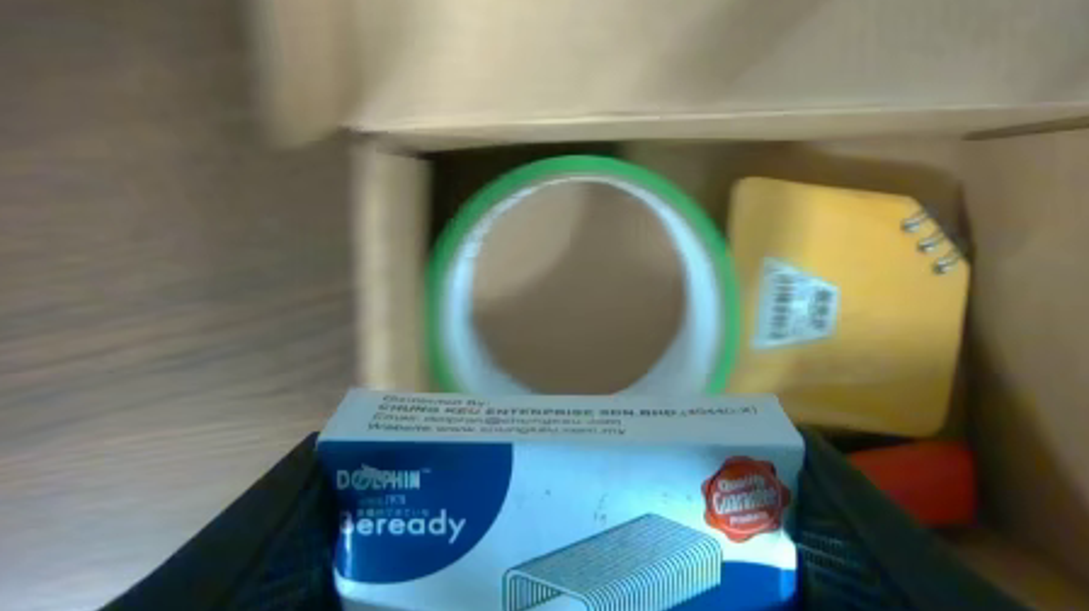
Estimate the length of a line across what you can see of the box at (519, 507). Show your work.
Physical span: about 4.7 cm
Edge pixels: (340, 507), (791, 507)
Apparent span = 791 - 340 = 451 px
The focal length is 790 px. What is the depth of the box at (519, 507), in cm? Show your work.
Distance from the camera = focal length * physical span / apparent span = 790 * 4.7 / 451 = 8.2 cm
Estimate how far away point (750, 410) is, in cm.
8.8
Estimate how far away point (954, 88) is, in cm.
17.2
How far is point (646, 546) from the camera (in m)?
0.081
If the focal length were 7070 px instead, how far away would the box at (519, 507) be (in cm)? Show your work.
Distance from the camera = focal length * physical span / apparent span = 7070 * 4.7 / 451 = 73.7 cm
